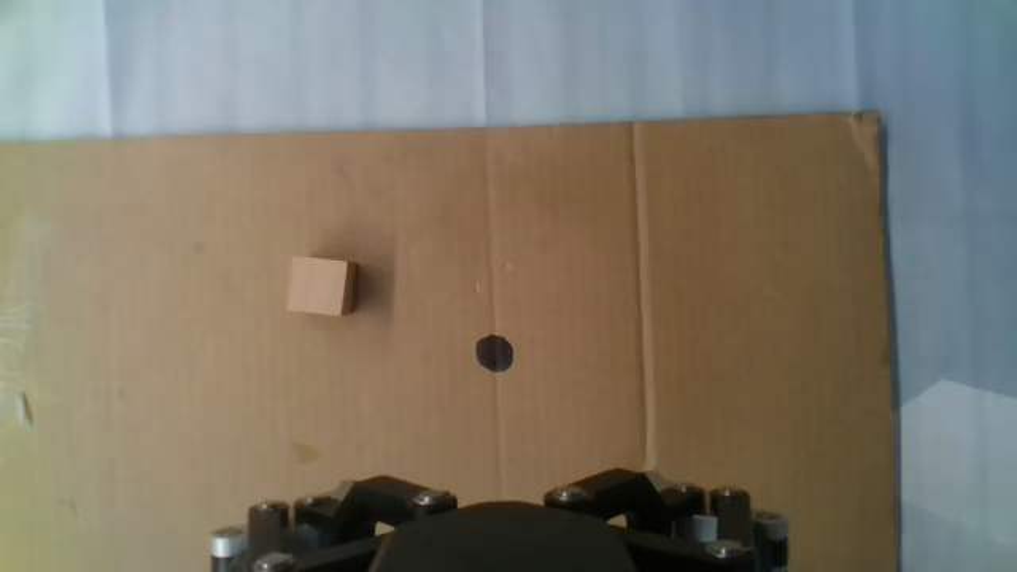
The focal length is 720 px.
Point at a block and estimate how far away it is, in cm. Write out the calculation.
Pixel: (320, 286)
Edges: (319, 313), (325, 259)
Apparent size = √((325 - 319)² + (313 - 259)²) = 54 px
Actual size ≈ 2.9 cm
Distance = focal length × actual size / apparent size = 720 × 2.9 / 54 = 38.7 cm
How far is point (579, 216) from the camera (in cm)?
41.6
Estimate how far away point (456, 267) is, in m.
0.41
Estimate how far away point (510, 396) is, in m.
0.41
